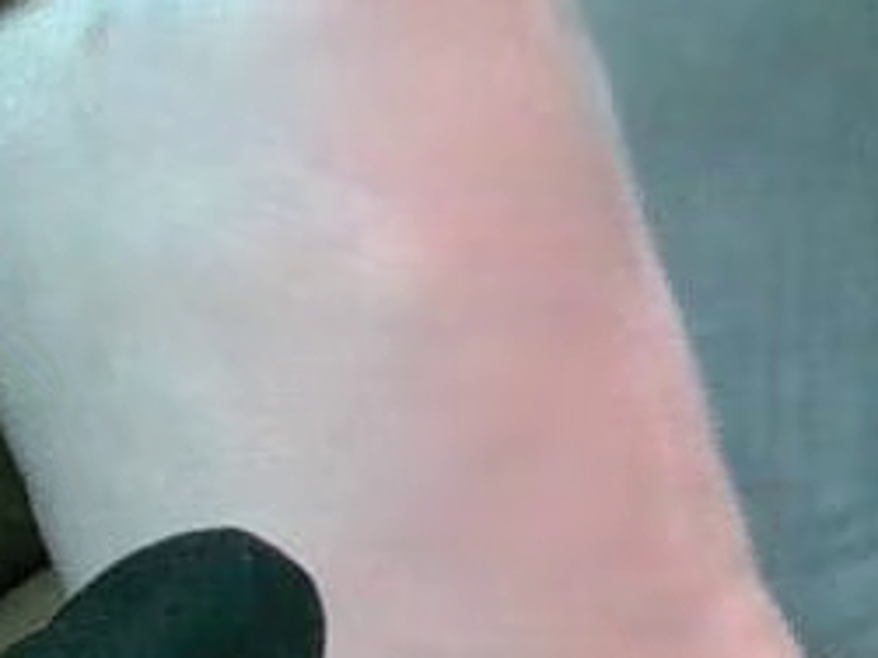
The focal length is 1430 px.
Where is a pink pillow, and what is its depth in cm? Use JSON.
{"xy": [299, 243], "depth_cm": 43.7}
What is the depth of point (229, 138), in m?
0.439
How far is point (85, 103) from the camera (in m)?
0.458
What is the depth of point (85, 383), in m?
0.465
